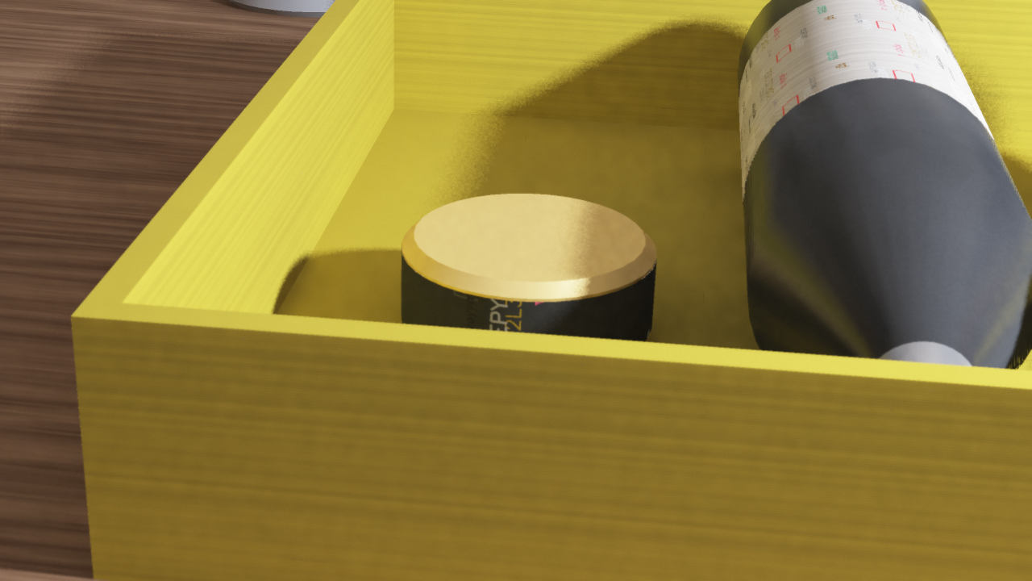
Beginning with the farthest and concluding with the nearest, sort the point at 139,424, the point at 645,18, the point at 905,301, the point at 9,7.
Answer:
1. the point at 9,7
2. the point at 645,18
3. the point at 905,301
4. the point at 139,424

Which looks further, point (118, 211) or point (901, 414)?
point (118, 211)

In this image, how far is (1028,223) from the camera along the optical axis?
480 millimetres

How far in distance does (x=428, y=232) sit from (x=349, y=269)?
67 mm

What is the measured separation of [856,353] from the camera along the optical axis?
0.448 meters

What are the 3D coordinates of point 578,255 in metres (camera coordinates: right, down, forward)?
(0.020, -0.011, 0.539)

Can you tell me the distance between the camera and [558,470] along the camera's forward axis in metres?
0.403

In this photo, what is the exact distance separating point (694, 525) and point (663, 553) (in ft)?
0.037

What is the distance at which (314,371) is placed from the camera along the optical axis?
0.399m

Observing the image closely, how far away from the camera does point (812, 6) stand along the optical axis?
64.7 cm

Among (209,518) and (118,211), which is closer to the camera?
(209,518)

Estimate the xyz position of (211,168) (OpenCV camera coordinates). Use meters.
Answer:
(-0.091, -0.036, 0.496)

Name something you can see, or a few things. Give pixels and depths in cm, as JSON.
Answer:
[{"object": "can", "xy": [530, 269], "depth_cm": 52.7}]

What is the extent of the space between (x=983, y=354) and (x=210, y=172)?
0.227 meters

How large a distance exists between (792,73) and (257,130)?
0.626 ft

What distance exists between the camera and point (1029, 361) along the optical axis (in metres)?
0.558

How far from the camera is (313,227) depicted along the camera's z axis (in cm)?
62.3

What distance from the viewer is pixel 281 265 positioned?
1.889ft
